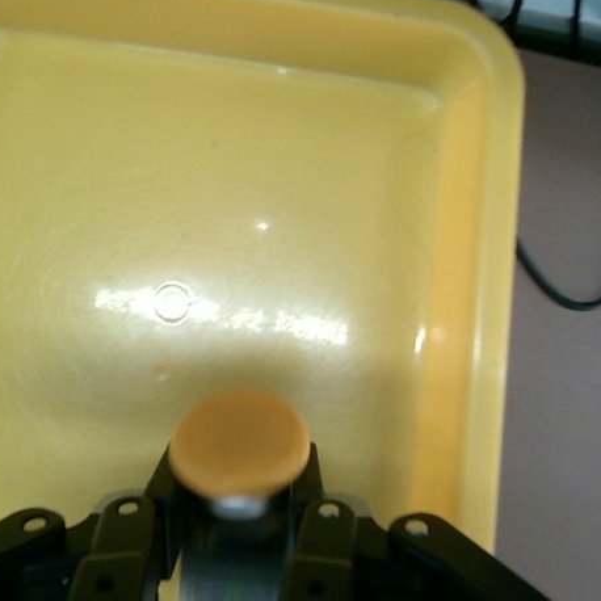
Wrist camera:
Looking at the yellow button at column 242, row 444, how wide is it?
about 3.8 centimetres
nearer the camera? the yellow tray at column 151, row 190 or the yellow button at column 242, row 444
the yellow button
